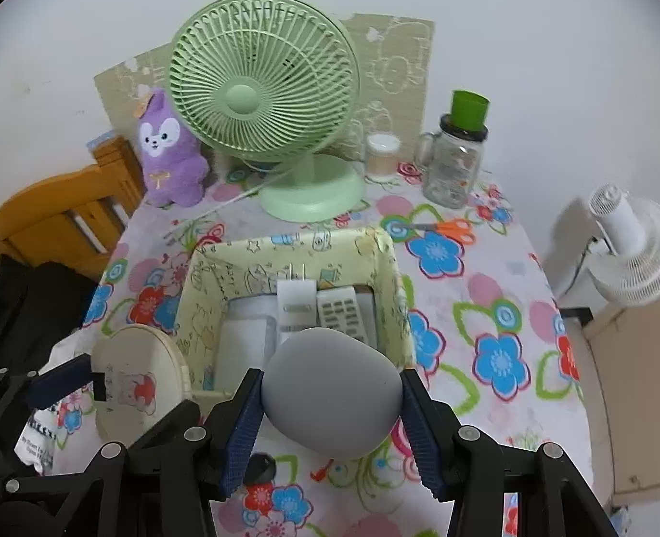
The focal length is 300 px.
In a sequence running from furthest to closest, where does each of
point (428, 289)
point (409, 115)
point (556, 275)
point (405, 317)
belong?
1. point (556, 275)
2. point (409, 115)
3. point (428, 289)
4. point (405, 317)

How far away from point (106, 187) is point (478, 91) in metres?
0.76

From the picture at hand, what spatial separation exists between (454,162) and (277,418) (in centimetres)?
40.2

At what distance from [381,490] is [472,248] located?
334 mm

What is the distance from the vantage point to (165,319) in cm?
34.1

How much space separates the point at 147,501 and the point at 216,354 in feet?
0.74

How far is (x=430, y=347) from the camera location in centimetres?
30.5

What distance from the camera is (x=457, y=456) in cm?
6.3

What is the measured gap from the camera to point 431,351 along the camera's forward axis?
30.2cm

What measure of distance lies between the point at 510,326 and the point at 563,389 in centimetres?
11.1

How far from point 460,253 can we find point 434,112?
10.63 inches

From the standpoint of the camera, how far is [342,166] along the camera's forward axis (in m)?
0.49

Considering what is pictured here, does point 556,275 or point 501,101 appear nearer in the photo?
point 501,101

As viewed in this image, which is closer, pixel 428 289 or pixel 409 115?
pixel 428 289

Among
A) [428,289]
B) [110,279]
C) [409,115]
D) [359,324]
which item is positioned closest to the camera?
[359,324]

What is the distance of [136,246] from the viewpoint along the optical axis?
0.43 metres

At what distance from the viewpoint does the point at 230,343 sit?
0.28 m

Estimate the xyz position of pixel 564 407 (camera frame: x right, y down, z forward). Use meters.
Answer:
(0.281, 0.155, 0.240)

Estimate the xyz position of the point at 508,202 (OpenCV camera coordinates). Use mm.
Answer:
(322, -128, 461)

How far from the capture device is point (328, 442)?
0.10 m

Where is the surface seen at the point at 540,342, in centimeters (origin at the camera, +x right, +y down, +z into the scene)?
(26.6, 8.5, 29.6)

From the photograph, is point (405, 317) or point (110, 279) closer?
point (405, 317)

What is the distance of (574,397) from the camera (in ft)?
0.80
